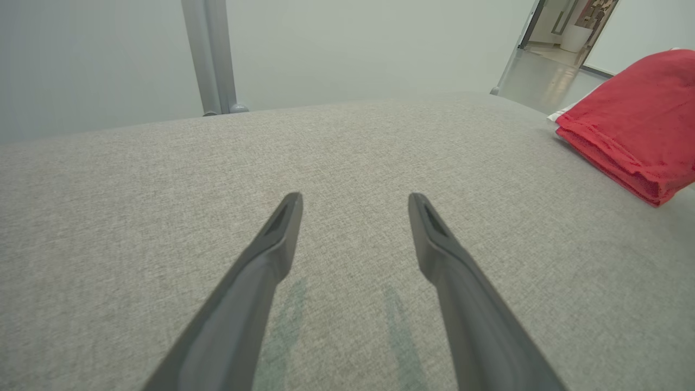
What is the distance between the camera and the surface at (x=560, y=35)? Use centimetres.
356.6 centimetres
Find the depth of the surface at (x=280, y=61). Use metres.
0.573 metres
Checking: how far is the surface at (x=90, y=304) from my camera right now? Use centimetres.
10.9 centimetres
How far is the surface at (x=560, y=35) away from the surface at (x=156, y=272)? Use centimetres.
509.7 centimetres
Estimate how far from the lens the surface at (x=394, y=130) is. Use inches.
11.5 inches
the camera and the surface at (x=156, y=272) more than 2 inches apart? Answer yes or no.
yes
